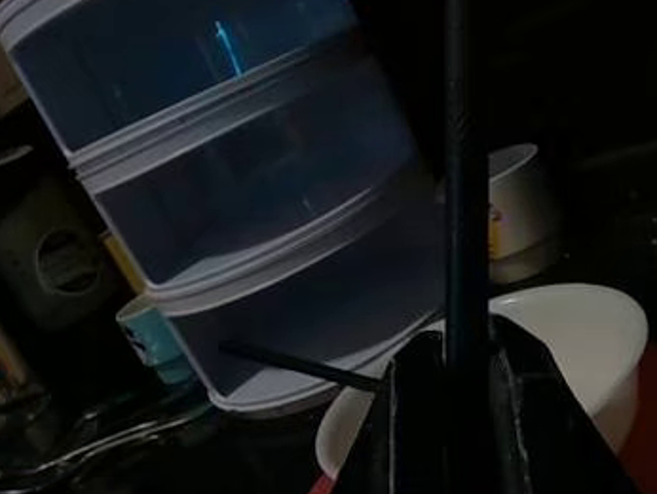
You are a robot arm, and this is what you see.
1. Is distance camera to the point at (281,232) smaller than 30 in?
Yes
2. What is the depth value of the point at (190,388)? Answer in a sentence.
From the lens, the point at (190,388) is about 688 mm away.
